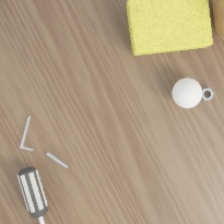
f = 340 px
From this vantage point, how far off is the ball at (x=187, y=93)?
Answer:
Roughly 16.7in.
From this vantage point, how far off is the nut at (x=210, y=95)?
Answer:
Roughly 18.0in.
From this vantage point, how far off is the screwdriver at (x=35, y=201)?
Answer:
Roughly 17.8in.
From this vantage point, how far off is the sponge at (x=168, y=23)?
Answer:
Roughly 16.5in.
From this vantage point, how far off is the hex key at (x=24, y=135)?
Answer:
Roughly 18.3in.
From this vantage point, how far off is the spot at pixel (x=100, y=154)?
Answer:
Roughly 18.5in.
